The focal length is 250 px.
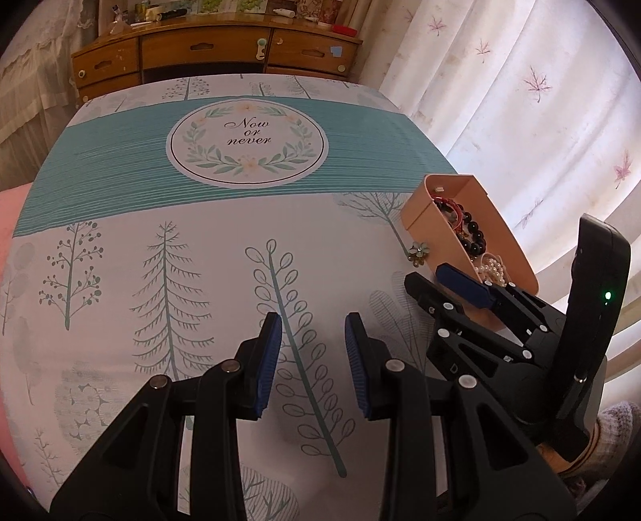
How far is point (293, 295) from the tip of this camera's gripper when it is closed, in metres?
0.054

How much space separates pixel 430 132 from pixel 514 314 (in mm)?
569

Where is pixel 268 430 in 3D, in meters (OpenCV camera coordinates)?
(-0.030, 0.116, 0.127)

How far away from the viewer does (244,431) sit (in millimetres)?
123

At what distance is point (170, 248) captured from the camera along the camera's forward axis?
17.5cm

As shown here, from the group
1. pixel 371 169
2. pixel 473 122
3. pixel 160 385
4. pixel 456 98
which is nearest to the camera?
pixel 160 385

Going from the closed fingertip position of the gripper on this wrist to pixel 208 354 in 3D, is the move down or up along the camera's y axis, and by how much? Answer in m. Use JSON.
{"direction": "down", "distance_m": 0.034}

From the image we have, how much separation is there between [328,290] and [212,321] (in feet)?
0.299

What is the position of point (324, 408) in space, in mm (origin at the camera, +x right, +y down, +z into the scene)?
(7, 107, 144)

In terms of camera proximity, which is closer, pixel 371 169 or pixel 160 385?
pixel 160 385

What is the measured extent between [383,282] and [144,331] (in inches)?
7.70

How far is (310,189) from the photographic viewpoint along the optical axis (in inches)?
9.63

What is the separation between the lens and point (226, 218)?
20.3cm

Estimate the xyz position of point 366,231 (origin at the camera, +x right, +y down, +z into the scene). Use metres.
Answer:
(0.051, -0.020, 0.234)

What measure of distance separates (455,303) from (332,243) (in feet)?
0.379

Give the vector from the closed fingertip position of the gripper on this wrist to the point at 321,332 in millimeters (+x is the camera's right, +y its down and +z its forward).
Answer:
(5, 24, 42)

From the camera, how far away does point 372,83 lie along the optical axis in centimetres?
67.7

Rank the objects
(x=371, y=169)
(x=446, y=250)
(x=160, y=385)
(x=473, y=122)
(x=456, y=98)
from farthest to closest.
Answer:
(x=456, y=98)
(x=473, y=122)
(x=371, y=169)
(x=446, y=250)
(x=160, y=385)

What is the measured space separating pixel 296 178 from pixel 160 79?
0.903 meters

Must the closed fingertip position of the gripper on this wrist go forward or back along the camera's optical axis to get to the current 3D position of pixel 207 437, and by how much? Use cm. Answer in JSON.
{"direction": "back", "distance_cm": 8.5}

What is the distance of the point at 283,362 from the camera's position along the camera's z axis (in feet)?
0.507

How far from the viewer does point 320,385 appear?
0.498ft

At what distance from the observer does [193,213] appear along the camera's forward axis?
0.647 ft

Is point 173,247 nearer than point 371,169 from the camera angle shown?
Yes

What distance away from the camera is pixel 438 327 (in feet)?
0.421

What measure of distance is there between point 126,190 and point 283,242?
0.569ft
